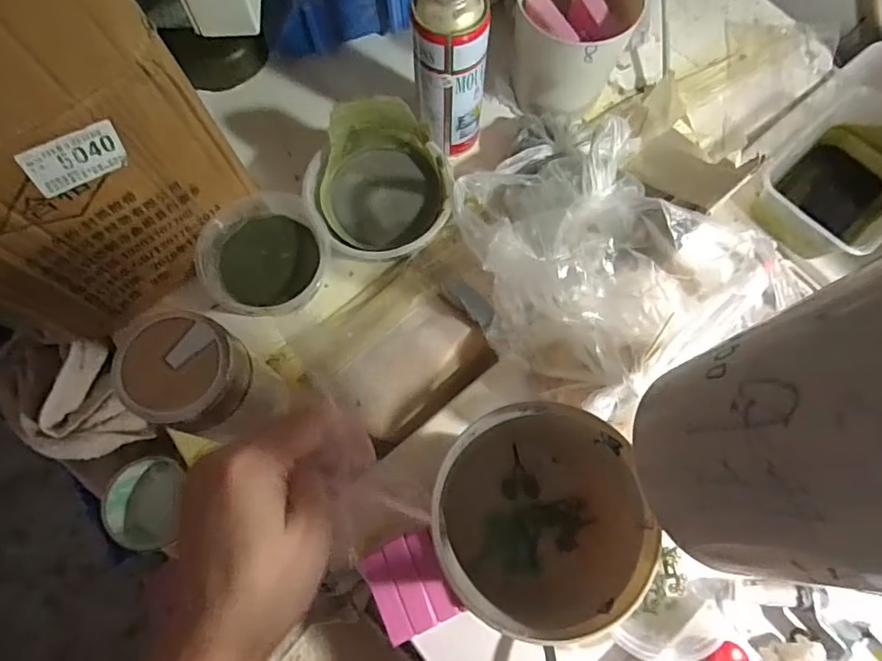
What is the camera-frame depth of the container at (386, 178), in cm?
50.3
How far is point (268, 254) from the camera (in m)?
0.465
